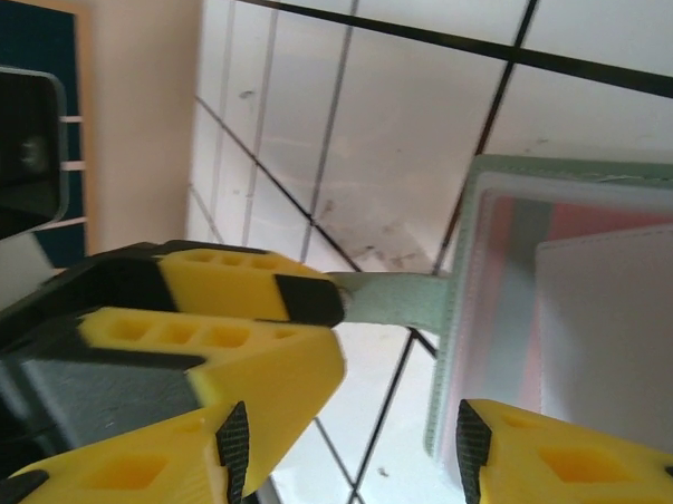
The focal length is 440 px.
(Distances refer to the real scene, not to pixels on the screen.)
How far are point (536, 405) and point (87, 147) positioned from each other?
0.554m

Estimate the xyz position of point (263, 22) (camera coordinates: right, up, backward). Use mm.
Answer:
(-48, 153, -297)

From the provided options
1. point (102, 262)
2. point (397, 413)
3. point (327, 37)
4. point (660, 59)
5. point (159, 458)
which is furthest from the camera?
point (327, 37)

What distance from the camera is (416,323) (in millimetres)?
165

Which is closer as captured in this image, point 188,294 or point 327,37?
point 188,294

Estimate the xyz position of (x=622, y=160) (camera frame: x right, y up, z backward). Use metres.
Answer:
(0.066, 0.021, -0.101)

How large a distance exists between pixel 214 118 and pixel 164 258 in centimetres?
29.9

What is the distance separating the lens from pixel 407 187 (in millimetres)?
171

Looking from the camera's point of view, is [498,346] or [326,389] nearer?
[326,389]

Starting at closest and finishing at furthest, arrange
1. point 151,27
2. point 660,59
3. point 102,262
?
1. point 660,59
2. point 102,262
3. point 151,27

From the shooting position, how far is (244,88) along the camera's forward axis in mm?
335

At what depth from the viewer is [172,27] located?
1.610ft

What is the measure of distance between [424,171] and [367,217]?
0.136 ft

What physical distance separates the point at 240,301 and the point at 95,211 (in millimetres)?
496

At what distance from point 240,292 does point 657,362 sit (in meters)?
0.117

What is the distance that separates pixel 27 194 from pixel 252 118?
0.216 metres

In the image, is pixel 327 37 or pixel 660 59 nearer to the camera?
pixel 660 59

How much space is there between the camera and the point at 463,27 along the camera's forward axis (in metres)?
0.142

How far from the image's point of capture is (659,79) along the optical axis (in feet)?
0.309

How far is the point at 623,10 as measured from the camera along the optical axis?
0.329ft

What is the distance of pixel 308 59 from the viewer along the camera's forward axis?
0.791ft

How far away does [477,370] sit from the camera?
0.467ft

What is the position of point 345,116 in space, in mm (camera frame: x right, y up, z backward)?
(4, 64, -209)
